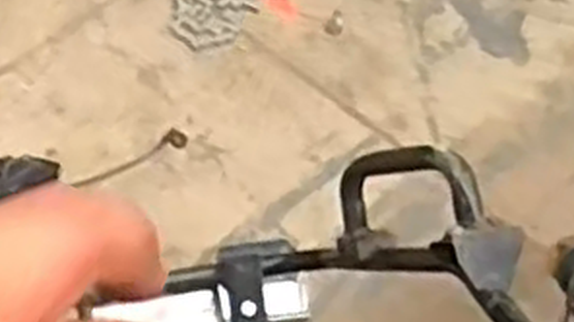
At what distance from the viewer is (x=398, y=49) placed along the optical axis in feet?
3.957

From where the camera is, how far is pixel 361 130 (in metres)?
1.154

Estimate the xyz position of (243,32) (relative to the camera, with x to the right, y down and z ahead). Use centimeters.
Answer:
(-4.8, -14.2, 122.1)

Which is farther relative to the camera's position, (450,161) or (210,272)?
(210,272)

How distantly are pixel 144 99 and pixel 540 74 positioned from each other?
1.377 ft

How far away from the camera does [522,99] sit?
117.9 centimetres

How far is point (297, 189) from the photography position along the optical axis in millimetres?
1118

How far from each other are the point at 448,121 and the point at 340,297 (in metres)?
0.228

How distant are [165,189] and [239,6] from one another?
0.239 meters

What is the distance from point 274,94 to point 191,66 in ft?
0.318

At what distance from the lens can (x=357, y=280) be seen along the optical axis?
1080mm

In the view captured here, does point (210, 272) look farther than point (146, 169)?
No

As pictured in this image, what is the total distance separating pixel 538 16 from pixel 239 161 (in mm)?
368

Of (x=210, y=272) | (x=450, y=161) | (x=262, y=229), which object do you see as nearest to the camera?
(x=450, y=161)

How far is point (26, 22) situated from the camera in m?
1.233

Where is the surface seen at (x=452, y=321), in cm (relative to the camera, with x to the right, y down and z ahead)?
(15.3, 14.7, 105.3)

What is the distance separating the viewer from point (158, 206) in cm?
112.0

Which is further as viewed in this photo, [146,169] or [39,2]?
[39,2]

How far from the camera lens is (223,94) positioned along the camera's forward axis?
3.885 ft

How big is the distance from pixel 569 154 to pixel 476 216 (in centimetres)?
44.5

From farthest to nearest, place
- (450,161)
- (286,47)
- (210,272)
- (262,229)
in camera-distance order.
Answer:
(286,47) > (262,229) > (210,272) > (450,161)

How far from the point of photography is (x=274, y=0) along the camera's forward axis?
1.239 metres

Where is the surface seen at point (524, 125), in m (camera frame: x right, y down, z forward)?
(0.243, -0.037, 1.162)
